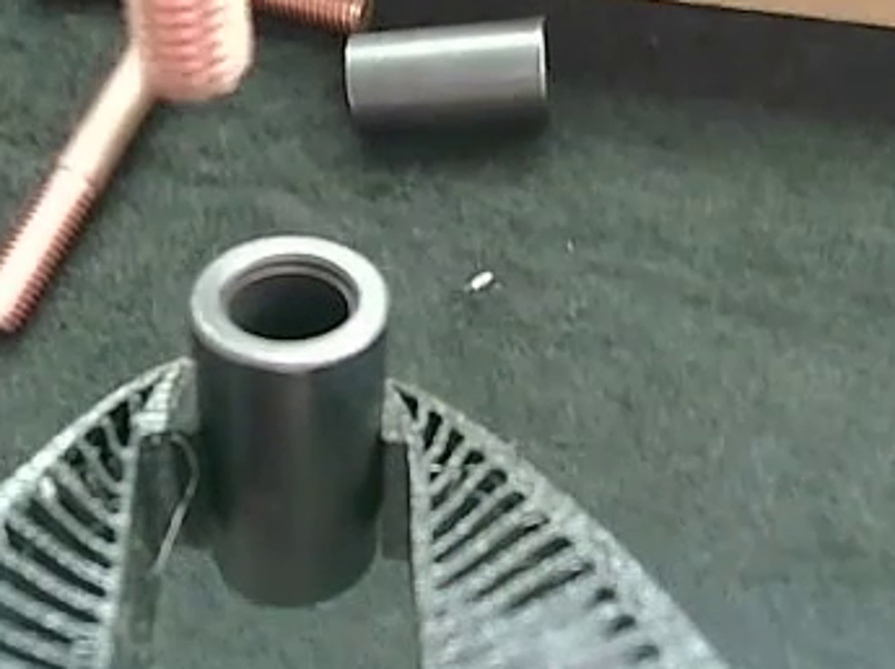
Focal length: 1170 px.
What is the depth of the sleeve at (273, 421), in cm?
11.4
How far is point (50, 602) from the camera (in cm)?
9.3
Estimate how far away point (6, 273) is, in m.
0.204
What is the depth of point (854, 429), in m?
0.176
